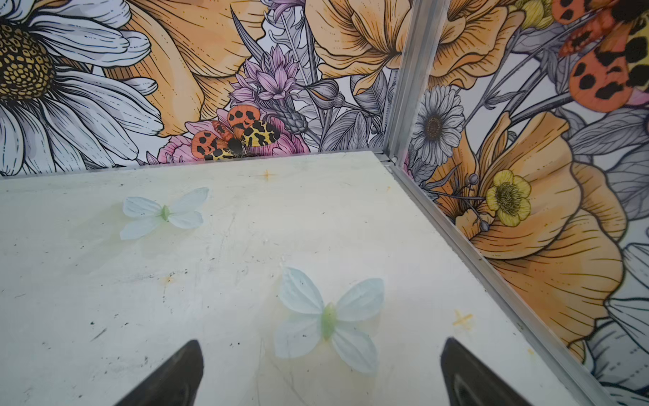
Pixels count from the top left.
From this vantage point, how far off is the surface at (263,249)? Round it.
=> In camera coordinates, the surface at (263,249) has a depth of 0.27 meters.
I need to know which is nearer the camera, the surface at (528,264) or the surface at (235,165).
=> Comparing how far the surface at (528,264) and the surface at (235,165) are from the camera, the nearer is the surface at (528,264).
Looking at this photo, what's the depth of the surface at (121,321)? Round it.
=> In this image, the depth of the surface at (121,321) is roughly 0.20 meters.
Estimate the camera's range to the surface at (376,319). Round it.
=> The z-distance from the camera to the surface at (376,319) is 0.21 meters.
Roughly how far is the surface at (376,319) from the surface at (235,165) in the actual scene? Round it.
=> The real-world distance between the surface at (376,319) and the surface at (235,165) is approximately 0.31 meters.
